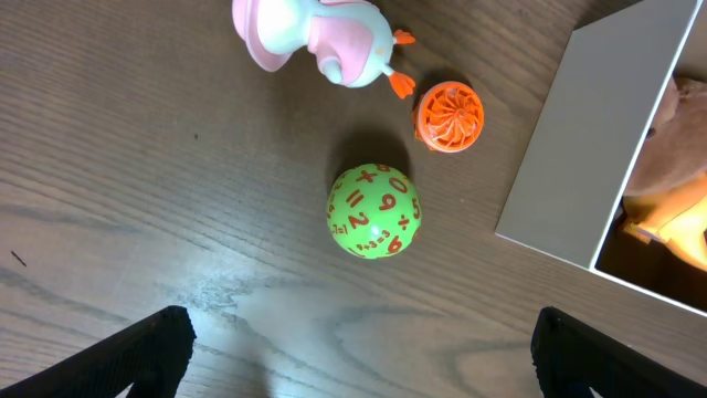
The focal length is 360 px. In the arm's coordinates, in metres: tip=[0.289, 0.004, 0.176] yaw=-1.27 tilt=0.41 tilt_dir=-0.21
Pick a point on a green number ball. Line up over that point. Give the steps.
Green number ball: at (373, 213)
Where the gripper would land: (303, 218)
Error right in the image: about 0.038 m
Error up in the image: about 0.012 m
Image right, in the arm's axes = (cos(yaw), sin(yaw)) = (cos(-1.27), sin(-1.27)) = (0.296, -0.955)
Image up, in the arm's axes = (-sin(yaw), cos(yaw)) = (0.955, 0.296)
Move = error right * image right + error up * image up = 0.038 * (0.296, -0.955) + 0.012 * (0.955, 0.296) = (0.023, -0.033) m
Goal = tip + move = (0.289, 0.004) + (0.023, -0.033) = (0.312, -0.029) m
Length of the move = sqrt(0.023^2 + (-0.033)^2) = 0.040 m
Lined up before the move (within 0.02 m)? 0.040 >= 0.02, so no
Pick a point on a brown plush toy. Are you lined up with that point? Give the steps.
Brown plush toy: at (671, 161)
Where the gripper would land: (303, 218)
Error right in the image: about 0.241 m
Error up in the image: about 0.047 m
Image right, in the arm's axes = (cos(yaw), sin(yaw)) = (cos(-1.27), sin(-1.27)) = (0.296, -0.955)
Image up, in the arm's axes = (-sin(yaw), cos(yaw)) = (0.955, 0.296)
Move = error right * image right + error up * image up = 0.241 * (0.296, -0.955) + 0.047 * (0.955, 0.296) = (0.116, -0.216) m
Goal = tip + move = (0.289, 0.004) + (0.116, -0.216) = (0.405, -0.212) m
Length of the move = sqrt(0.116^2 + (-0.216)^2) = 0.245 m
Lined up (within 0.02 m)? 0.245 >= 0.02, so no
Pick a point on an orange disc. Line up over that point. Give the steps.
Orange disc: at (447, 115)
Where the gripper would land: (303, 218)
Error right in the image: about 0.102 m
Error up in the image: about 0.079 m
Image right, in the arm's axes = (cos(yaw), sin(yaw)) = (cos(-1.27), sin(-1.27)) = (0.296, -0.955)
Image up, in the arm's axes = (-sin(yaw), cos(yaw)) = (0.955, 0.296)
Move = error right * image right + error up * image up = 0.102 * (0.296, -0.955) + 0.079 * (0.955, 0.296) = (0.106, -0.074) m
Goal = tip + move = (0.289, 0.004) + (0.106, -0.074) = (0.395, -0.070) m
Length of the move = sqrt(0.106^2 + (-0.074)^2) = 0.129 m
Lined up before the move (within 0.02 m)? 0.129 >= 0.02, so no
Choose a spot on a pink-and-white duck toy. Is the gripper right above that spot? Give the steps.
Pink-and-white duck toy: at (339, 27)
Where the gripper would land: (303, 218)
Error right in the image: about 0.018 m
Error up in the image: about 0.126 m
Image right, in the arm's axes = (cos(yaw), sin(yaw)) = (cos(-1.27), sin(-1.27)) = (0.296, -0.955)
Image up, in the arm's axes = (-sin(yaw), cos(yaw)) = (0.955, 0.296)
Move = error right * image right + error up * image up = 0.018 * (0.296, -0.955) + 0.126 * (0.955, 0.296) = (0.126, 0.020) m
Goal = tip + move = (0.289, 0.004) + (0.126, 0.020) = (0.415, 0.024) m
Length of the move = sqrt(0.126^2 + 0.020^2) = 0.128 m
Lined up (within 0.02 m)? 0.128 >= 0.02, so no
